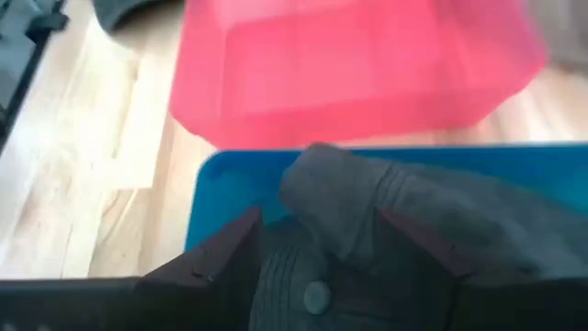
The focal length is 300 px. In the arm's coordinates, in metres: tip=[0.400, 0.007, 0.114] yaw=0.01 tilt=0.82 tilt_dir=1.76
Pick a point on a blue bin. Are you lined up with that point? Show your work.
Blue bin: pixel (240, 175)
Where the gripper would land if lowered straight down: (328, 240)
Gap right in the image ≈ -0.065 m
Gap up in the image ≈ 0.060 m
Image right, in the arm's axes = (cos(yaw), sin(yaw)) = (cos(0.01), sin(0.01)) = (1.000, 0.010)
Image up, in the arm's axes = (-sin(yaw), cos(yaw)) = (-0.010, 1.000)
Move = gap right × image right + gap up × image up = -0.065 × (1.000, 0.010) + 0.060 × (-0.010, 1.000) = (-0.066, 0.059) m
New position = tip + move = (0.400, 0.007) + (-0.066, 0.059) = (0.334, 0.066) m
Distance to move = √((-0.066)² + 0.059²) = 0.089 m
Lined up (within 0.02 m)? 0.089 ≥ 0.02, so no
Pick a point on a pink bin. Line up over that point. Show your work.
Pink bin: pixel (303, 72)
Where the gripper would land if lowered straight down: (328, 240)
Gap right in the image ≈ -0.022 m
Gap up in the image ≈ 0.184 m
Image right, in the arm's axes = (cos(yaw), sin(yaw)) = (cos(0.01), sin(0.01)) = (1.000, 0.010)
Image up, in the arm's axes = (-sin(yaw), cos(yaw)) = (-0.010, 1.000)
Move = gap right × image right + gap up × image up = -0.022 × (1.000, 0.010) + 0.184 × (-0.010, 1.000) = (-0.024, 0.184) m
New position = tip + move = (0.400, 0.007) + (-0.024, 0.184) = (0.376, 0.191) m
Distance to move = √((-0.024)² + 0.184²) = 0.186 m
Lined up before moving (within 0.02 m)? 0.186 ≥ 0.02, so no
